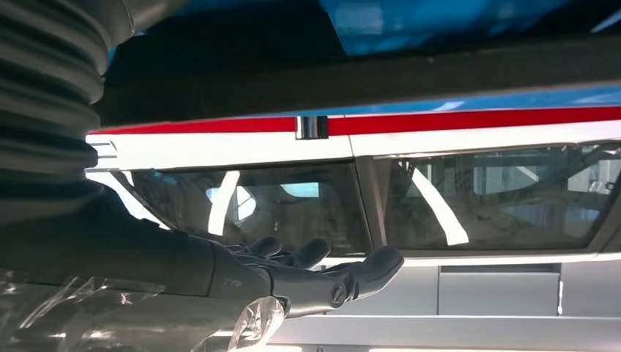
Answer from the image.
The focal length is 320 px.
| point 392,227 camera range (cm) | 93.8 |
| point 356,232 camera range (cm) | 94.7 |
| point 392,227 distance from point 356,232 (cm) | 10.7 |
